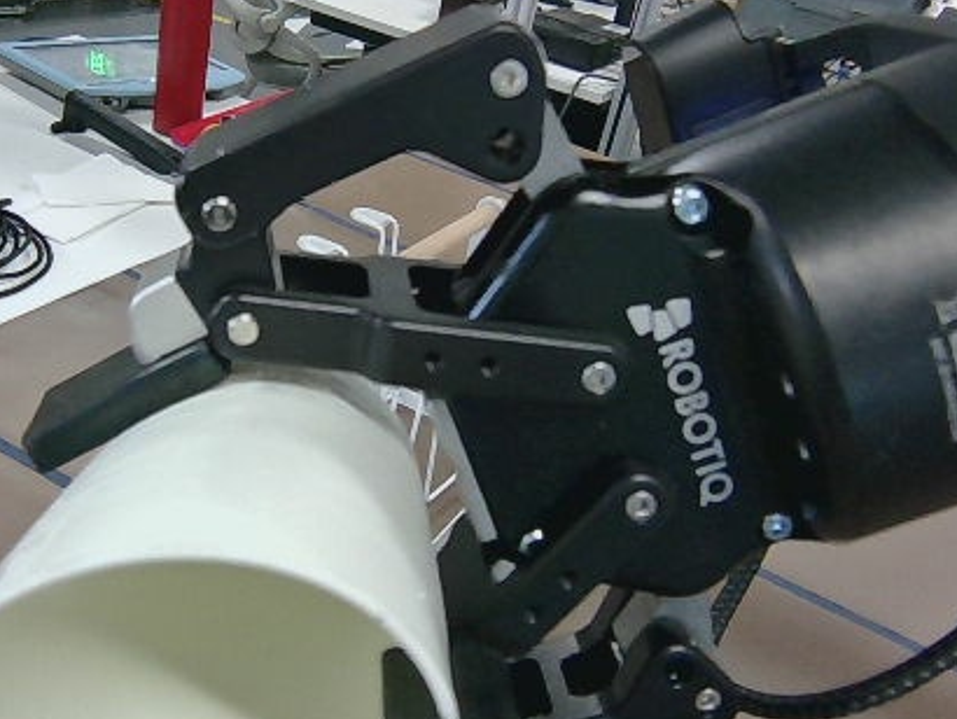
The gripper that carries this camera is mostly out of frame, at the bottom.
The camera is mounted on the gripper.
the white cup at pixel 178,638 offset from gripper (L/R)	Left by 0.047 m.
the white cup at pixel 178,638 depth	0.191 m.
